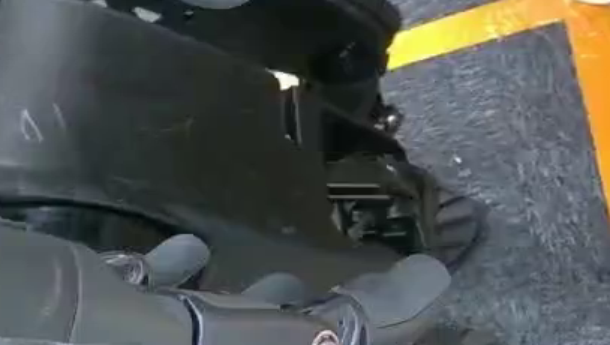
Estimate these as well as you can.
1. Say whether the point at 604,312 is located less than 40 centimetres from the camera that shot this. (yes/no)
no
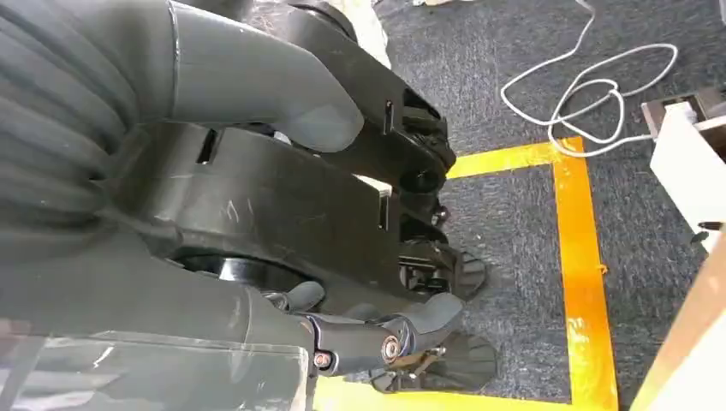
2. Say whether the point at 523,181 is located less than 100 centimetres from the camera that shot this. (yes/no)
yes
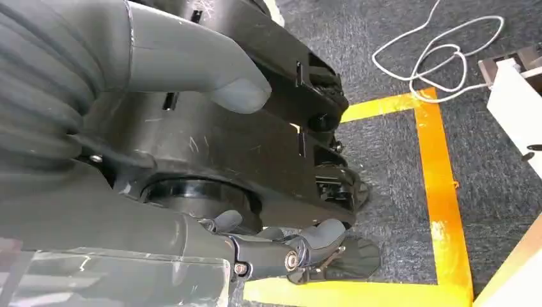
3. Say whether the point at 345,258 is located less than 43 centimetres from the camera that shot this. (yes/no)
no
